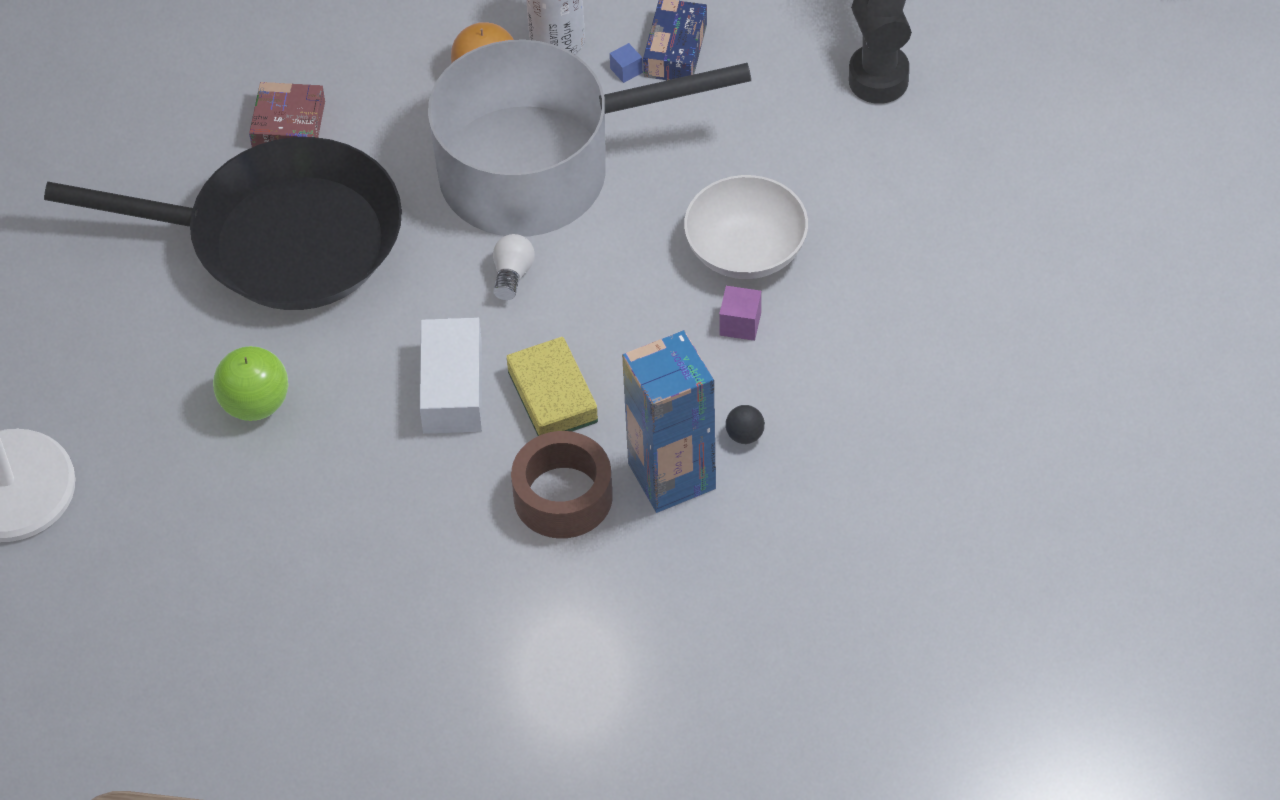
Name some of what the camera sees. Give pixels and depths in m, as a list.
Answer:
- sponge (552,387): 3.725 m

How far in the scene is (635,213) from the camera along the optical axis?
390.2 cm

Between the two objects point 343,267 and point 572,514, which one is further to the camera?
point 343,267

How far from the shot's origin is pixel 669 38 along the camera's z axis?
13.145 ft

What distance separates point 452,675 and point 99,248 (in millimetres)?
711

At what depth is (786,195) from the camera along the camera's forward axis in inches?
152.02

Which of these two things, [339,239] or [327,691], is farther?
[339,239]

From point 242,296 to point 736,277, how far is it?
0.558 m

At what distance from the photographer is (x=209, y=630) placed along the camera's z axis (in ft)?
11.789

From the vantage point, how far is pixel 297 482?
370.0 centimetres

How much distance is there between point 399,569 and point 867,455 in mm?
521

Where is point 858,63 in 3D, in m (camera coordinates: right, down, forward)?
(0.255, -0.392, 3.977)

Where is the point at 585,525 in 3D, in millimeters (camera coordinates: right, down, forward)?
(-58, 134, 3639)

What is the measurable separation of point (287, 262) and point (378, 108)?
0.812ft

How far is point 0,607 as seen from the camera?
3.617m

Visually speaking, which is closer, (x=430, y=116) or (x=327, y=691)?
(x=327, y=691)

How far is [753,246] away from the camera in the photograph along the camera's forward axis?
12.679ft

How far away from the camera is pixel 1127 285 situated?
12.542 feet
